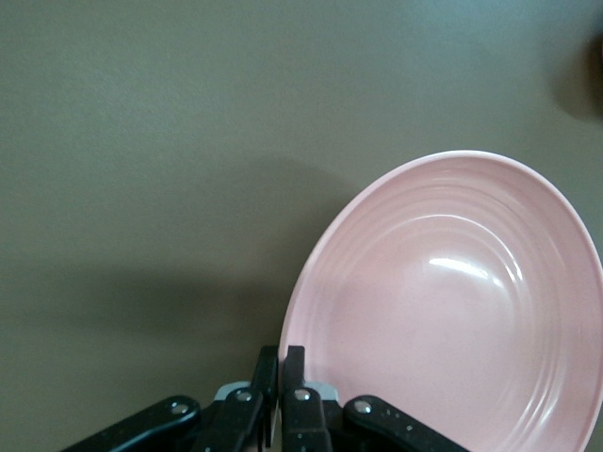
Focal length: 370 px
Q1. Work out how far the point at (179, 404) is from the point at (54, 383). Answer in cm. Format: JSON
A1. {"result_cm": 14.0}

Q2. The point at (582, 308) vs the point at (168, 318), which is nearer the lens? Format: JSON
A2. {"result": "point at (582, 308)"}

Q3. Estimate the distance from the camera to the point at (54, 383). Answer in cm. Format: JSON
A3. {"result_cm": 20.1}

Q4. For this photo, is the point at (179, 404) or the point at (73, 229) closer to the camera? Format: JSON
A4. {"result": "point at (179, 404)"}

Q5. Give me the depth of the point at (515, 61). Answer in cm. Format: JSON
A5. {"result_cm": 29.1}

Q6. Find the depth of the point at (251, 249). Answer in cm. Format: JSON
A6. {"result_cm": 23.3}

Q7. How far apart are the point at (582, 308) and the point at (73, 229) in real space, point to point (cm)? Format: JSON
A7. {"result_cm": 26.4}

